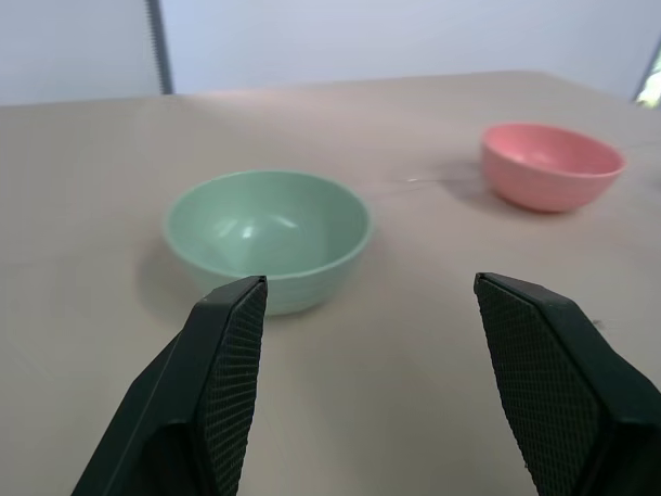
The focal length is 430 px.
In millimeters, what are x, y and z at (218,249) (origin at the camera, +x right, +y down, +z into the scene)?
(-84, 1, 321)

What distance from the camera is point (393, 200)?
1.370 ft

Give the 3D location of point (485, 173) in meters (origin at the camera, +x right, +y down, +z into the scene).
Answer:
(0.158, -0.076, 0.432)

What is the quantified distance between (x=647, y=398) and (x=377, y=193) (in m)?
0.376

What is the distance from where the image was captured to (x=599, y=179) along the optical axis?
370 mm

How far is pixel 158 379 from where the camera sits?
0.202ft

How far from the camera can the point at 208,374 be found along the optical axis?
0.205ft

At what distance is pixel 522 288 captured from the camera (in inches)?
3.34

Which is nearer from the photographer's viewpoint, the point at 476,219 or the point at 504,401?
the point at 504,401

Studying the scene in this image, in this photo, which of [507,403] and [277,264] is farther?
[277,264]

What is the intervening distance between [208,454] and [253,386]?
2.7 cm

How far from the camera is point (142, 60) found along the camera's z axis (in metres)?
0.788

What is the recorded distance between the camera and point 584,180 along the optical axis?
37.0cm

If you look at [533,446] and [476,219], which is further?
[476,219]

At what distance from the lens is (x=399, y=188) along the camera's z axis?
0.438 meters

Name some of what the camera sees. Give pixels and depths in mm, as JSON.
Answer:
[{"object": "green bowl", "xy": [268, 236], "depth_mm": 340}]

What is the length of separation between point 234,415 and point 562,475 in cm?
5.4

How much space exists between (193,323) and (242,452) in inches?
1.05
